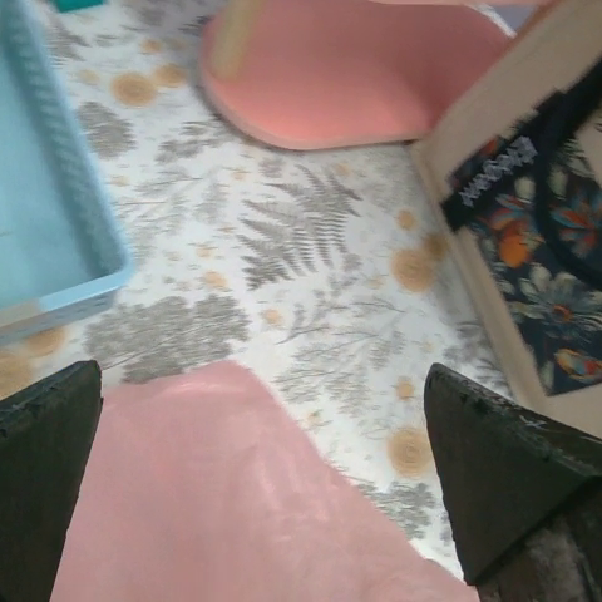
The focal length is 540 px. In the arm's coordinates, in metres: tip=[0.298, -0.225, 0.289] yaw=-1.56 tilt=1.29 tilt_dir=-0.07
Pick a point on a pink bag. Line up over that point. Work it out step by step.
Pink bag: at (191, 444)
Going straight down, the gripper lands at: (193, 442)
Error right in the picture ~ -0.001 m
Error up in the picture ~ -0.001 m
Picture right, in the arm's axes = (cos(yaw), sin(yaw)) = (cos(-1.56), sin(-1.56)) = (0.011, -1.000)
Picture up, in the arm's axes = (-sin(yaw), cos(yaw)) = (1.000, 0.011)
Move = error right * picture right + error up * picture up = -0.001 * (0.011, -1.000) + (-0.001) * (1.000, 0.011) = (-0.001, 0.001) m
New position = tip + move = (0.298, -0.225) + (-0.001, 0.001) = (0.297, -0.224) m
Length of the move = sqrt((-0.001)**2 + 0.001**2) = 0.001 m
Lined up already (within 0.02 m)? 0.001 < 0.02, so yes
